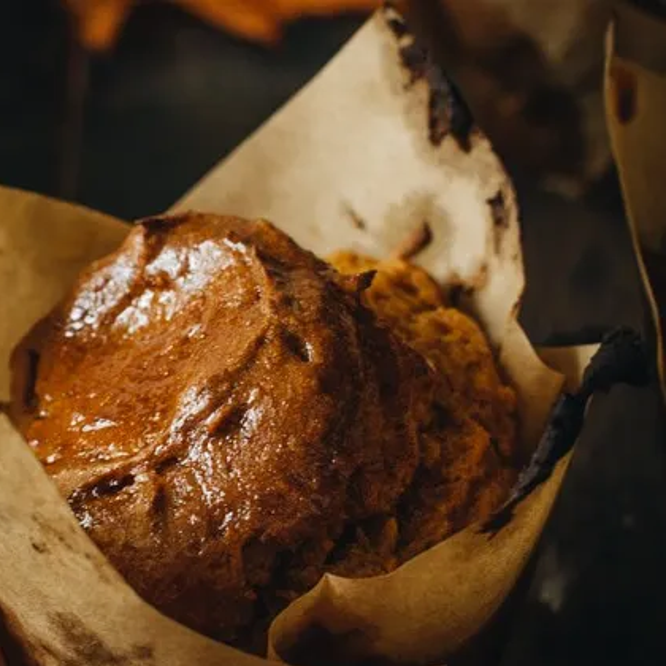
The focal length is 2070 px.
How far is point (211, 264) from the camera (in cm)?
29.1
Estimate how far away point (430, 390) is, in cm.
28.9
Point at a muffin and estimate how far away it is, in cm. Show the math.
Location: (260, 417)
Edges: (13, 389), (512, 446)
Apparent size = √((512 − 13)² + (446 − 389)²) = 502 px
Real size ≈ 6.8 cm
Depth = focal length × real size ÷ apparent size = 2070 × 6.8 ÷ 502 = 28.0 cm
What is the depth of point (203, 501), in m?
0.27
